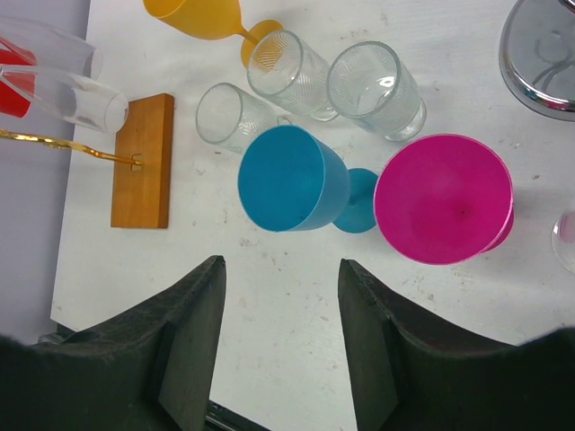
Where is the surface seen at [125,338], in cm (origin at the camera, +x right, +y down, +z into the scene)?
(-2.9, 2.2, 7.0)

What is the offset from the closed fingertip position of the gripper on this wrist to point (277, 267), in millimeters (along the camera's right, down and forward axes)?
(-10, 48, 349)

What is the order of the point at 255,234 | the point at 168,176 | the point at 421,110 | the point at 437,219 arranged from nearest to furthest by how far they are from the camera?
the point at 437,219
the point at 421,110
the point at 255,234
the point at 168,176

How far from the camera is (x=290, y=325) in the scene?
1.583 ft

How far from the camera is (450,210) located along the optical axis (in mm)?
330

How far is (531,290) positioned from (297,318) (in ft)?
0.82

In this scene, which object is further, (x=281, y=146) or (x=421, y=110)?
(x=421, y=110)

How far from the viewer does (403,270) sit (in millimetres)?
414

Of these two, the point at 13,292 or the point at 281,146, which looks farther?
the point at 13,292

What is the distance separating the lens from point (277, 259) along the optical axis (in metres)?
0.50

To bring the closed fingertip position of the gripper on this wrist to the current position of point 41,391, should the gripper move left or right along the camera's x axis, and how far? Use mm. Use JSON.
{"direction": "left", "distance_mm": 24}

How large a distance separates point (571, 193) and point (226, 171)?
0.40 meters

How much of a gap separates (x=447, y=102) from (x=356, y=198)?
138mm

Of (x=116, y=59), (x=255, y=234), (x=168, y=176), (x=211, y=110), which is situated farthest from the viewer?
(x=116, y=59)

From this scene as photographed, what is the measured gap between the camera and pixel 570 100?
0.33 metres

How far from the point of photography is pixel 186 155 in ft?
1.97

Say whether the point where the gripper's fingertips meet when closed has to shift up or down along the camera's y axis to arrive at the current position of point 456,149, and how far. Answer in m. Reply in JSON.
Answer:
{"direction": "up", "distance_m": 0.061}

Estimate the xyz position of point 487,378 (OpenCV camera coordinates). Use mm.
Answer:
(23, 19, 45)

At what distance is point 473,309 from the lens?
1.232 ft

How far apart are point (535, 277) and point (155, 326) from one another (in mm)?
371

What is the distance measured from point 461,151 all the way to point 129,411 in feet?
0.81

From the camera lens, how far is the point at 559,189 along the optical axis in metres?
0.35

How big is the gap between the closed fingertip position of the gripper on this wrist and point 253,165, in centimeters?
19.5

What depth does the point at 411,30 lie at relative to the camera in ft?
1.41

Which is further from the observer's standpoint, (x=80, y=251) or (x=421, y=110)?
(x=80, y=251)

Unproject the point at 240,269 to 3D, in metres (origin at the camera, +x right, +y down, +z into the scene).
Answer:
(-0.064, 0.074, 0.530)

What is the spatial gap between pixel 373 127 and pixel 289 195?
99mm
